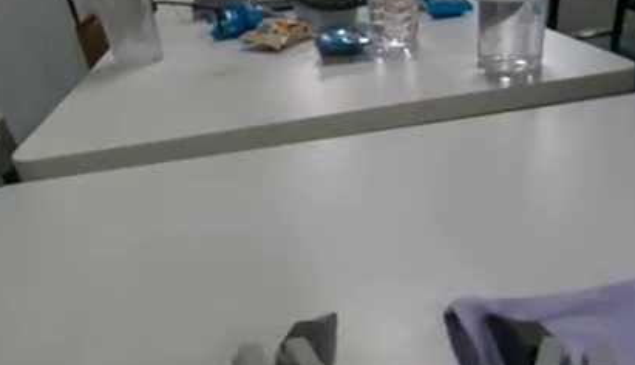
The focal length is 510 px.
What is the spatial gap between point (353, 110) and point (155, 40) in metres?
0.345

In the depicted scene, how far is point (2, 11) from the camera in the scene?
1.984 meters

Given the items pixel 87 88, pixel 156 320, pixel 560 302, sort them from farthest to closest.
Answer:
pixel 87 88, pixel 156 320, pixel 560 302

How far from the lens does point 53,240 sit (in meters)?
0.329

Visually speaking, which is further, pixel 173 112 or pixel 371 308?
pixel 173 112

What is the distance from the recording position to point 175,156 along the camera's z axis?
0.456 metres

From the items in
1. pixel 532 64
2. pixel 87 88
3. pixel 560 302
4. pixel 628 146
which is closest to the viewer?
pixel 560 302

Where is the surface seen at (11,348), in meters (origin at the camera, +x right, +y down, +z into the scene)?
(-0.139, 0.077, 0.250)

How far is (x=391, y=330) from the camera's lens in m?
0.225

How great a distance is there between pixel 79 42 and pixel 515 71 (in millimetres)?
2556

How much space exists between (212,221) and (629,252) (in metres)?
0.239

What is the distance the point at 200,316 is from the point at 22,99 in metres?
2.039

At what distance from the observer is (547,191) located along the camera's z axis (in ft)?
1.001

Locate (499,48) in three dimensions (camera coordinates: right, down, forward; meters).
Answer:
(0.181, -0.132, 0.491)

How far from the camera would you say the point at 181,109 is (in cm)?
51.9

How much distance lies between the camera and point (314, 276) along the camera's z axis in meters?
0.265

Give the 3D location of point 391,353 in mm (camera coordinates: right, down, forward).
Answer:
(32, 73, 213)

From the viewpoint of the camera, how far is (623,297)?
21.8cm

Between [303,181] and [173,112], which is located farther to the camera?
[173,112]

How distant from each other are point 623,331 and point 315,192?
20.0 centimetres

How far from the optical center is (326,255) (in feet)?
0.912

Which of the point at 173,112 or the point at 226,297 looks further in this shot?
the point at 173,112

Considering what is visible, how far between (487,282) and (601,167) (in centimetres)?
14.5
